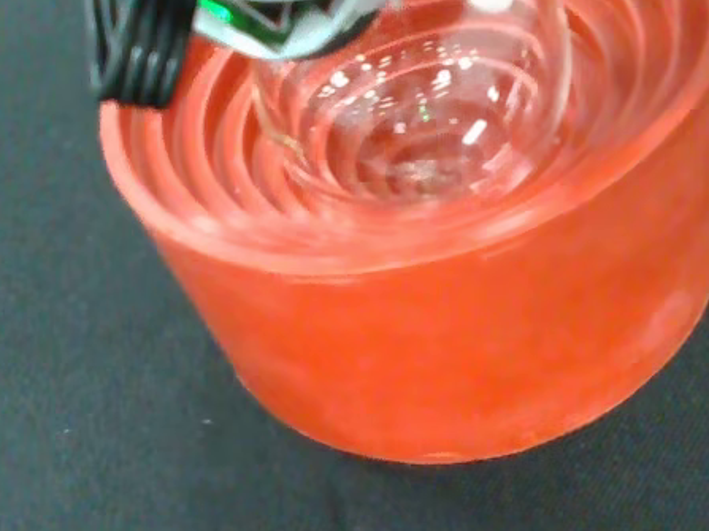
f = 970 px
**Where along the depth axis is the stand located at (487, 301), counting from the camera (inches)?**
4.8 in

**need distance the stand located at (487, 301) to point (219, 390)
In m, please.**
0.069 m

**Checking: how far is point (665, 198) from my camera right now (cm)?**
12.6 cm

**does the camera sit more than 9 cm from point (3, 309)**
Yes

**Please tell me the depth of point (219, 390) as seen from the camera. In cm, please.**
17.5 cm

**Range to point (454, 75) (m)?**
0.147 m

